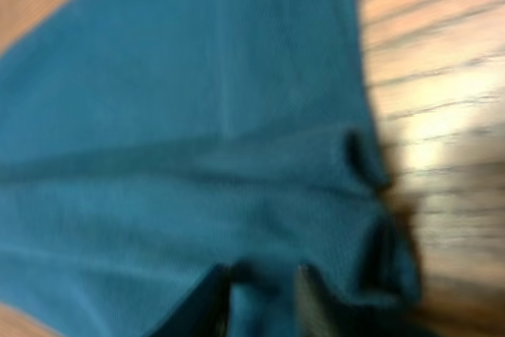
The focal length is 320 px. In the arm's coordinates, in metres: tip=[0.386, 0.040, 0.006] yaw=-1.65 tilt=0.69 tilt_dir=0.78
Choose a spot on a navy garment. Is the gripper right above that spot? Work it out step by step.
Navy garment: pixel (166, 154)
Going straight down, the gripper lands at: (285, 268)
Error right in the image ≈ -0.063 m
Error up in the image ≈ 0.039 m
Image right, in the arm's axes = (cos(yaw), sin(yaw)) = (cos(-1.65), sin(-1.65)) = (-0.079, -0.997)
Image up, in the arm's axes = (-sin(yaw), cos(yaw)) = (0.997, -0.079)
Move = error right × image right + error up × image up = -0.063 × (-0.079, -0.997) + 0.039 × (0.997, -0.079) = (0.044, 0.060) m
Target = tip + move = (0.386, 0.040) + (0.044, 0.060) = (0.430, 0.100) m
Length of the move = √(0.044² + 0.060²) = 0.074 m
Lined up (within 0.02 m)? 0.074 ≥ 0.02, so no
